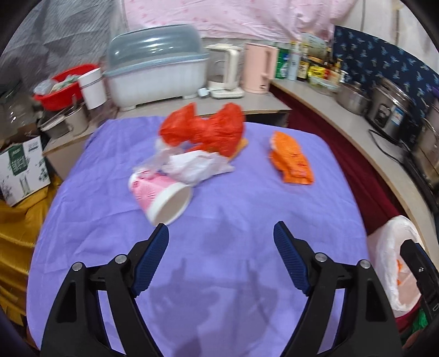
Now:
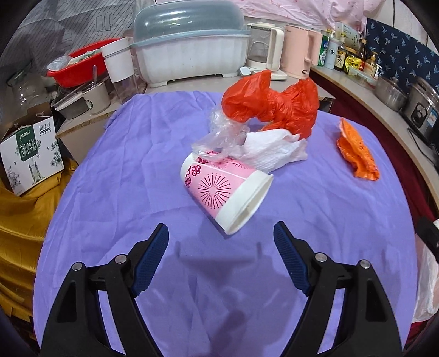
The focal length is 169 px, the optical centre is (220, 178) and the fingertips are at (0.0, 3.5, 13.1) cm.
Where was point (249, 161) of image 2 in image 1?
[177, 175]
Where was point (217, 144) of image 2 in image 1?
[160, 164]
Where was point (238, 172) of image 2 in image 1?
[162, 184]
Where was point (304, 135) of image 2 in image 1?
[230, 151]
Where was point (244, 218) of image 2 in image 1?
[167, 220]
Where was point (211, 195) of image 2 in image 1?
[142, 201]
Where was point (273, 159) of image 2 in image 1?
[194, 173]
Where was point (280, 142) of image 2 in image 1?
[197, 161]
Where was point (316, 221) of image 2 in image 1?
[235, 222]
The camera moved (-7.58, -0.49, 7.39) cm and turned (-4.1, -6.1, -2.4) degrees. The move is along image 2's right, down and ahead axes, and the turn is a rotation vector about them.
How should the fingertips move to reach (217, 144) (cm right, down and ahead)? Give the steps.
Same point in image 1: (160, 164)
Lens distortion: too large to triangulate
Depth ≈ 18.5 cm
Right of the camera = (x − centre x) × depth / focal length = (217 − 220) × 18.5 / 169 = -0.3 cm
Down from the camera = (y − centre y) × depth / focal length = (144 − 178) × 18.5 / 169 = -3.7 cm
From the fingertips = (right, down, depth) − fingertips = (-0.3, -3.7, 18.5) − (0.0, 3.5, 13.1) = (-0.3, -7.2, 5.4) cm
Would the fingertips close on that exact spot? no
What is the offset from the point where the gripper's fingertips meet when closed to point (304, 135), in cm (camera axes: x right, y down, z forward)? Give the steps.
Same point in image 1: (230, 151)
Lens distortion: too large to triangulate
Depth ≈ 23.4 cm
Right of the camera ≈ 13.2 cm
Down from the camera ≈ -6.7 cm
From the fingertips = (right, down, depth) − fingertips = (13.2, -6.7, 23.4) − (0.0, 3.5, 13.1) = (13.2, -10.2, 10.3) cm
Would the fingertips close on that exact spot? no
